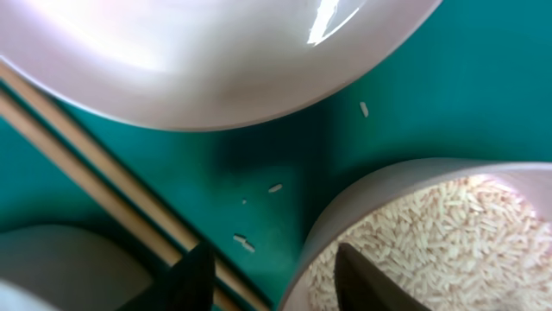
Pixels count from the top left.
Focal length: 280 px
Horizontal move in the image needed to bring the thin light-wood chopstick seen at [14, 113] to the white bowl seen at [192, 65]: right.
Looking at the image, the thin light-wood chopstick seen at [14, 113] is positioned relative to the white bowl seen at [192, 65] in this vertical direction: down.
